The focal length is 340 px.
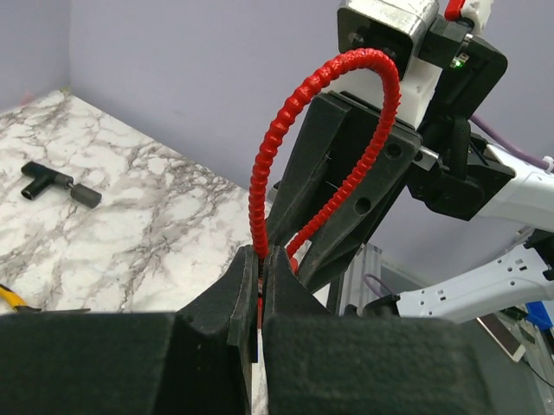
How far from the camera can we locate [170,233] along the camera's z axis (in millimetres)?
612

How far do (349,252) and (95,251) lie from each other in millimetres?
454

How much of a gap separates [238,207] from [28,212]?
36.8 cm

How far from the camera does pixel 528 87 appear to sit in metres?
0.556

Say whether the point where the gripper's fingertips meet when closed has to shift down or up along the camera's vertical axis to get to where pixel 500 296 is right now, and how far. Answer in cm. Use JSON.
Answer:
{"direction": "down", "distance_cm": 8.8}

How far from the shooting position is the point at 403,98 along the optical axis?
187 mm

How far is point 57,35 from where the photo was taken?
2.191ft

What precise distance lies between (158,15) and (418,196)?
61.2cm

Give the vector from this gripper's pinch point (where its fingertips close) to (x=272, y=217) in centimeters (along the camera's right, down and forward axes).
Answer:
(0.2, -1.6, 4.2)

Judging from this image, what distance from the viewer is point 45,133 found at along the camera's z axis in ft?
2.107

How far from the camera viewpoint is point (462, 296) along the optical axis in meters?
0.451

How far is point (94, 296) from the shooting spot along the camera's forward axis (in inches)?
18.89

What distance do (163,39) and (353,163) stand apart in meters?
0.621

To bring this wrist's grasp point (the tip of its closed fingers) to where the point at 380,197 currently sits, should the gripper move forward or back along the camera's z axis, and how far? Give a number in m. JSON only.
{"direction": "forward", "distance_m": 0.031}

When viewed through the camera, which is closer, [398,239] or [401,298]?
[401,298]

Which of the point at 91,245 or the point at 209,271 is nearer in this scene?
the point at 91,245

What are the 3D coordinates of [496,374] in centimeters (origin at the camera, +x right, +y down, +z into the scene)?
(46.1, 34.8, 71.4)

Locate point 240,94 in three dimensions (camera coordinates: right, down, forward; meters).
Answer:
(-0.081, -0.239, 0.690)

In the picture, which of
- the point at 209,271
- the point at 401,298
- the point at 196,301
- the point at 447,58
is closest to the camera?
the point at 196,301

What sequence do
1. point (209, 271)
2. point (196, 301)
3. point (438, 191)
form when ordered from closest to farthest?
point (196, 301) → point (438, 191) → point (209, 271)

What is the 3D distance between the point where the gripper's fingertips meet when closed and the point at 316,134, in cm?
7.9

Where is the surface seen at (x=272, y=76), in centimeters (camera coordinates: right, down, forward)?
(-1.5, -26.1, 65.3)

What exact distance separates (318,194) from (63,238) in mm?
471

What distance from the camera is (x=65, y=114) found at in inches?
27.51

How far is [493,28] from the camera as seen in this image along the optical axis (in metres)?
0.520

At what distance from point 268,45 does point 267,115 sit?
0.134 m

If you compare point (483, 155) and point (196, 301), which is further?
point (483, 155)
